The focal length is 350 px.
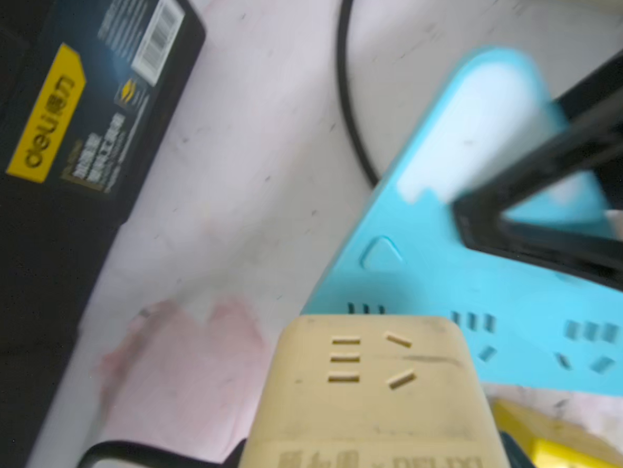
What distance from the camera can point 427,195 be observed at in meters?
0.117

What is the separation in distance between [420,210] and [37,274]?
7.63 inches

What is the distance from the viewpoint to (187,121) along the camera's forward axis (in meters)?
0.250

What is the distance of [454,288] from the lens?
0.410 feet

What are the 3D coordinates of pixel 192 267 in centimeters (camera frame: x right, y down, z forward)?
(-7.1, 2.0, 23.6)

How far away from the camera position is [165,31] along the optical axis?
0.728 feet

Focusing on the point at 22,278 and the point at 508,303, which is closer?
the point at 508,303

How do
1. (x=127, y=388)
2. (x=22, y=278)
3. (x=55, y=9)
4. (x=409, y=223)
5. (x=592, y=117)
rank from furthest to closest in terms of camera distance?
(x=127, y=388), (x=22, y=278), (x=55, y=9), (x=409, y=223), (x=592, y=117)

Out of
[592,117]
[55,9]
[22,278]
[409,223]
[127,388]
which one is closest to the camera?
[592,117]

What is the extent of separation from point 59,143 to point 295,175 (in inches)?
4.46

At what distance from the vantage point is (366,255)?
12.6cm

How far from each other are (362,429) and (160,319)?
193 millimetres

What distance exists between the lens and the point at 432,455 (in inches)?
2.53

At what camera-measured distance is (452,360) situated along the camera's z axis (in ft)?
0.280

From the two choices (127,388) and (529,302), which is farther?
(127,388)

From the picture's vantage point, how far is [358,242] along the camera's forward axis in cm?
12.5

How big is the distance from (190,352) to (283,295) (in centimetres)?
6.5

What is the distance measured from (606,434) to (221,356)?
232 millimetres

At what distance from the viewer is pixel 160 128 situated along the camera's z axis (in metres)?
0.246

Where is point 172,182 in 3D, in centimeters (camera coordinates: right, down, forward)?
(-8.5, -2.9, 24.6)

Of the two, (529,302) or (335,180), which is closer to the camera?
(529,302)

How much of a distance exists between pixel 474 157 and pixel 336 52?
0.151 meters

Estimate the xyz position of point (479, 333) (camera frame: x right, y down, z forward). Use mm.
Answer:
(66, 36, 128)
